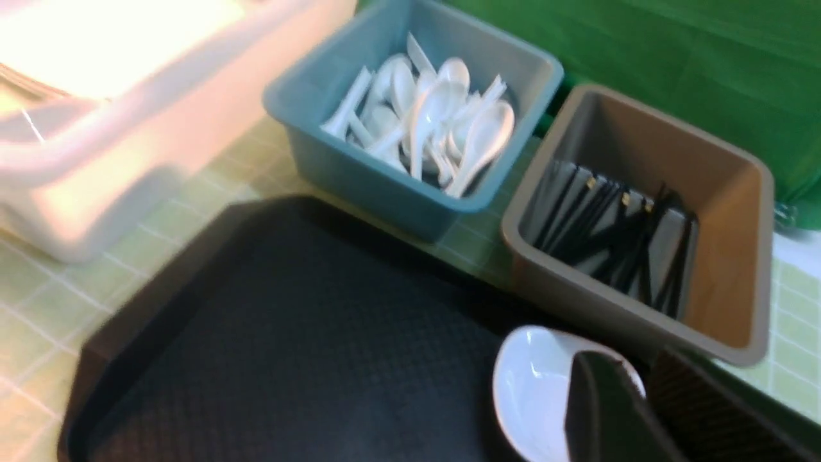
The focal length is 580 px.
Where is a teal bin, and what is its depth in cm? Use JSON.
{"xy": [303, 95], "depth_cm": 57.3}
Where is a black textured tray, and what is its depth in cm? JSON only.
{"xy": [300, 348], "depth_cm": 47.2}
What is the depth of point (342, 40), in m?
0.61
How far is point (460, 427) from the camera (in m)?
0.44
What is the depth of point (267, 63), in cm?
57.5
